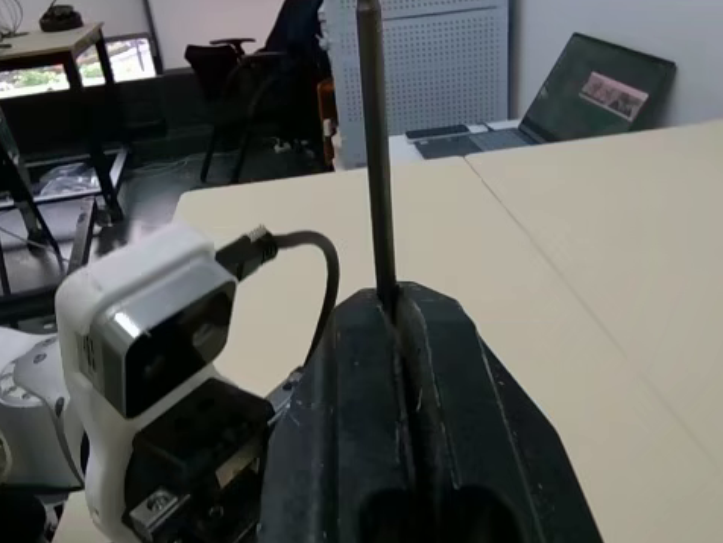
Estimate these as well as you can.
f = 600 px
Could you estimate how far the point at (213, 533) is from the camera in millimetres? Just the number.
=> 180
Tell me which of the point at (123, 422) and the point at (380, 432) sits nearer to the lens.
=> point at (380, 432)
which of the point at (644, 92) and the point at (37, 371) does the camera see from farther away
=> point at (644, 92)
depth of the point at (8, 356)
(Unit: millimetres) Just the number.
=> 263
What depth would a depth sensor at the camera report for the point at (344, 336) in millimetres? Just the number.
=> 76
